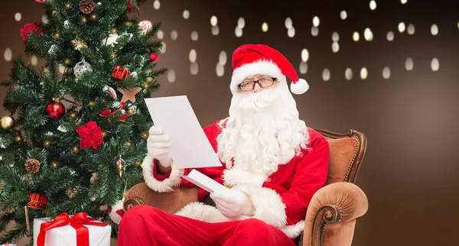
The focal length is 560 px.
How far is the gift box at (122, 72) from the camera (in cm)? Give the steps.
Endpoints: (113, 68), (129, 74)
True size ≈ 9.9 cm
Size in the image = √((129 − 113)² + (74 − 68)²) = 17 px
Distance from the camera = focal length × true size ÷ size in the image = 560 × 9.9 ÷ 17 = 326.1 cm
